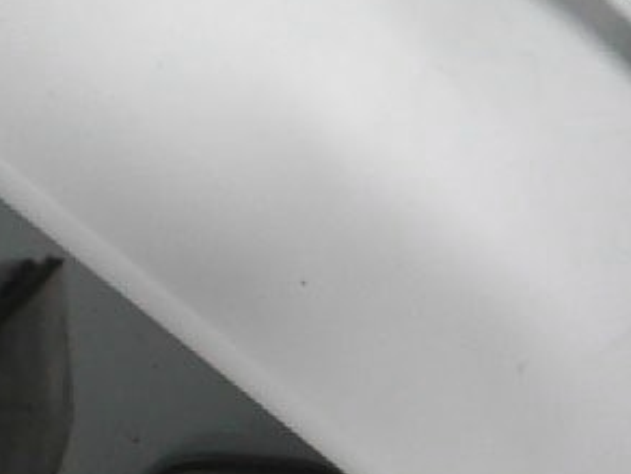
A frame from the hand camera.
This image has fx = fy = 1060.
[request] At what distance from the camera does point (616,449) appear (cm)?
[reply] about 27.9 cm
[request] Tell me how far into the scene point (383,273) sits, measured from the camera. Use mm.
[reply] about 265 mm
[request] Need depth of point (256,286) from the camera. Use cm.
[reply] about 26.3 cm
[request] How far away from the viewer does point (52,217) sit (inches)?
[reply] about 10.0 in
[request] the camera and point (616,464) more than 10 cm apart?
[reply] yep
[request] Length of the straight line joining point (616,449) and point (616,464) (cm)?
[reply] about 0.4 cm
